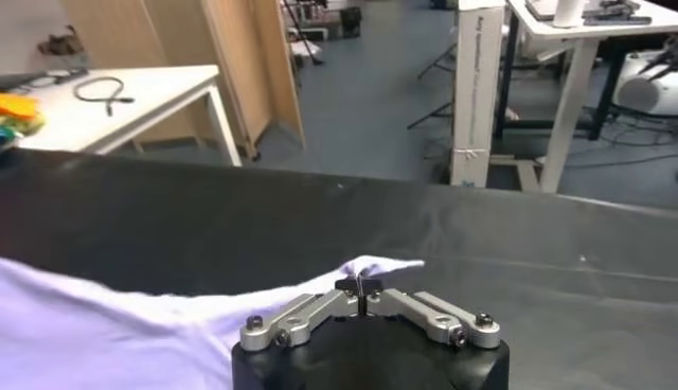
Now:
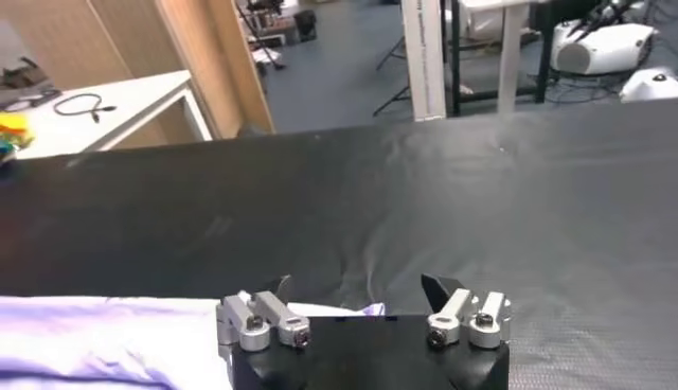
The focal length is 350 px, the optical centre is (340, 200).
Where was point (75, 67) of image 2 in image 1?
[113, 42]
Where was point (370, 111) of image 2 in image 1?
[404, 124]
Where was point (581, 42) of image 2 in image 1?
[654, 80]
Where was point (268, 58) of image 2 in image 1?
[307, 52]
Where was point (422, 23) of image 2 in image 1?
[479, 46]
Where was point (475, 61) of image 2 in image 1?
[524, 83]
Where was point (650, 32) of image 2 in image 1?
out of view
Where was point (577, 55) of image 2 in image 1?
[644, 91]
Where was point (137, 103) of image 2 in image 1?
[156, 97]
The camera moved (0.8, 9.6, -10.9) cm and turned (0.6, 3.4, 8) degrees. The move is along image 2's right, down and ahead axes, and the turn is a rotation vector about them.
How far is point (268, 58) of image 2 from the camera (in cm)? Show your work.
In image 1: (307, 52)
Lens distortion: small
Without the rotation = (307, 52) rotated by (-0.6, -3.4, -8) degrees = (266, 62)
Parallax in y = 62 - 58 = 4 px, too small to triangulate
Depth ≈ 434.4 cm
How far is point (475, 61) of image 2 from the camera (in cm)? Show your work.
In image 1: (524, 83)
Lens distortion: small
Without the rotation = (524, 83) rotated by (-0.6, -3.4, -8) degrees = (481, 68)
Parallax in y = 68 - 61 = 7 px, too small to triangulate
Depth ≈ 296.0 cm
